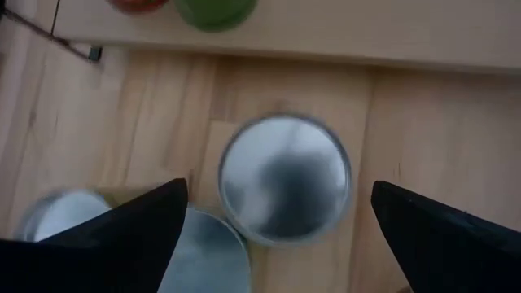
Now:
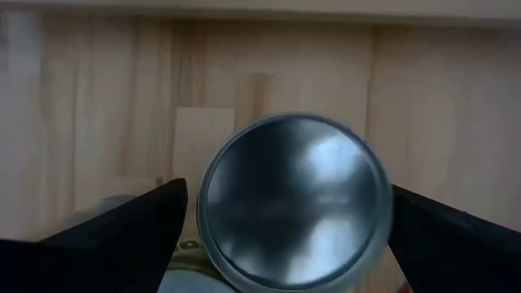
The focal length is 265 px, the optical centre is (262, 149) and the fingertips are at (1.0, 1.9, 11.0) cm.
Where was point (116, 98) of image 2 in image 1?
[168, 111]
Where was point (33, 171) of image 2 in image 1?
[101, 156]
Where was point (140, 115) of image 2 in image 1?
[184, 124]
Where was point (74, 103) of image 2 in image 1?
[138, 112]
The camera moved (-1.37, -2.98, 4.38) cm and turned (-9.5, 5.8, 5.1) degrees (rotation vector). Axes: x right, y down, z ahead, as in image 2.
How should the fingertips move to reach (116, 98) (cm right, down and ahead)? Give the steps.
In image 1: (168, 111)
Lens distortion: small
With the camera's turn undone = (168, 111) rotated by (9.5, -5.8, -5.1) degrees = (127, 73)
Parallax in y = 73 - 98 = -25 px
Pixels from centre = 73 - 149 = -76 px
Depth = (focal length × move down - pixels from centre × move ahead) / parallax = (265 × (-2.98) - (-76) × 4.38) / (-25) = (-789.7 - (-332.88)) / (-25) = -456.82 / (-25) = 18.3 cm
Right of the camera = (x - centre x) × depth / focal length = (116 - 262) × 18.3 / 265 = -10.1 cm
Down from the camera = (y - centre y) × depth / focal length = (98 - 149) × 18.3 / 265 = -3.5 cm
From the fingertips = (right, down, depth) - fingertips = (-10.1, -3.5, 18.3) - (1.0, 1.9, 11.0) = (-11.1, -5.4, 7.3) cm
Between the fingers? no
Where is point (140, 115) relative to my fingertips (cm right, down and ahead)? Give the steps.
In image 1: (184, 124)
Lens distortion: small
With the camera's turn undone = (184, 124) rotated by (9.5, -5.8, -5.1) degrees = (147, 86)
Parallax in y = 86 - 115 = -29 px
Pixels from centre = 86 - 149 = -63 px
Depth = (focal length × move down - pixels from centre × move ahead) / parallax = (265 × (-2.98) - (-63) × 4.38) / (-29) = (-789.7 - (-275.94)) / (-29) = -513.76 / (-29) = 17.7 cm
Right of the camera = (x - centre x) × depth / focal length = (140 - 262) × 17.7 / 265 = -8.1 cm
Down from the camera = (y - centre y) × depth / focal length = (115 - 149) × 17.7 / 265 = -2.3 cm
From the fingertips = (right, down, depth) - fingertips = (-8.1, -2.3, 17.7) - (1.0, 1.9, 11.0) = (-9.1, -4.2, 6.7) cm
Between the fingers? no
